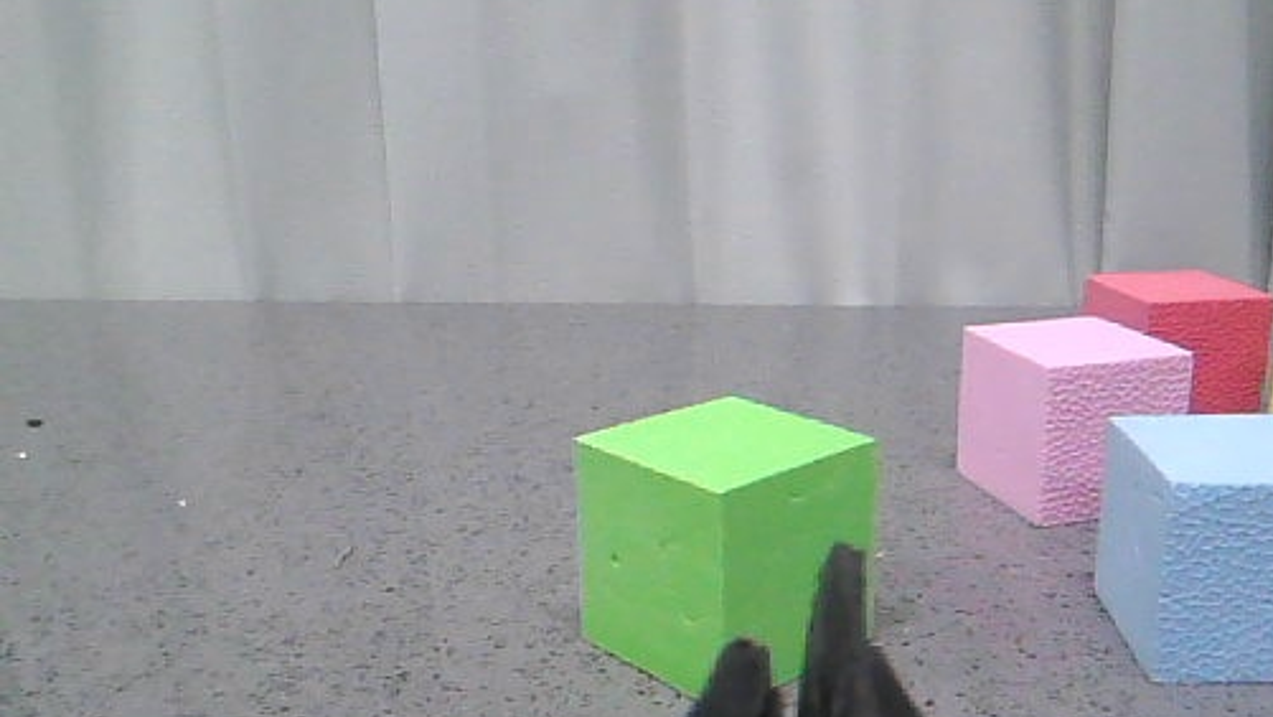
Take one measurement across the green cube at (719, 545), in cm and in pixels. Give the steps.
Real size ≈ 8.2 cm
Endpoints: (580, 551), (875, 540)
Size in pixels = √((875 - 580)² + (551 - 540)²) = 295 px
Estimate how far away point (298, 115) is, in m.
0.751
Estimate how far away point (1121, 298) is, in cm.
54.8
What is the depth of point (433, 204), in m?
0.771
